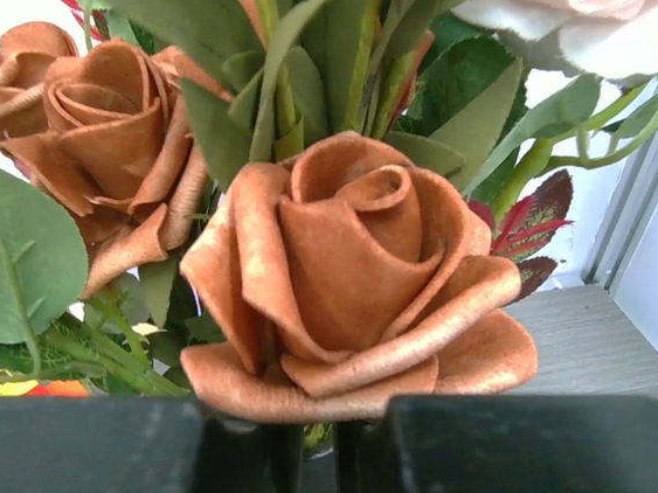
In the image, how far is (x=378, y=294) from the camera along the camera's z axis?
0.068 metres

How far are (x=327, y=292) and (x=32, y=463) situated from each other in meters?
0.043

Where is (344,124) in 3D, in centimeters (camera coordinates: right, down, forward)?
(0.3, -2.1, 8.7)

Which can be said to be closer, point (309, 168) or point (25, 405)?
point (25, 405)

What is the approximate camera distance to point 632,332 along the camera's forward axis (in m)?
0.506

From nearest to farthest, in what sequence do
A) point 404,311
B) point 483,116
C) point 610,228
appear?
1. point 404,311
2. point 483,116
3. point 610,228

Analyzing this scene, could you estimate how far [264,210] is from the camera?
67 millimetres

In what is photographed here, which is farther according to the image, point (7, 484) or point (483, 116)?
point (483, 116)

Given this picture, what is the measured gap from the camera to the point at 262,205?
6.8 cm

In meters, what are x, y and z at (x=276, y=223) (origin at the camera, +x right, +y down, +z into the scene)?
(-0.007, -0.003, 0.068)

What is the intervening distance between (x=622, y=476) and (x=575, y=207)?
569mm

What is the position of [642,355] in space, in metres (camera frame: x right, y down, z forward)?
(0.302, 0.106, 0.482)

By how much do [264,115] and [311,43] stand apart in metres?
0.014

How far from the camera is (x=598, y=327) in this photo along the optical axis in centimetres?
51.2

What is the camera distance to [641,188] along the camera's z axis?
49.7 cm

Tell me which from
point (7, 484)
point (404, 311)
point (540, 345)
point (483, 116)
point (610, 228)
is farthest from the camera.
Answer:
point (610, 228)

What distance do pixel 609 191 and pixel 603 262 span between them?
85mm

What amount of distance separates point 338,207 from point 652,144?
1.684 feet

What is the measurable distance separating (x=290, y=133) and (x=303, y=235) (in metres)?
0.024

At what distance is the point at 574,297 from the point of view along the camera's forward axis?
0.548 metres

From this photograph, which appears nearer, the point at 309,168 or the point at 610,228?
the point at 309,168

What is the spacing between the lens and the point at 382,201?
68mm

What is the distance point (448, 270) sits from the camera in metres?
0.068
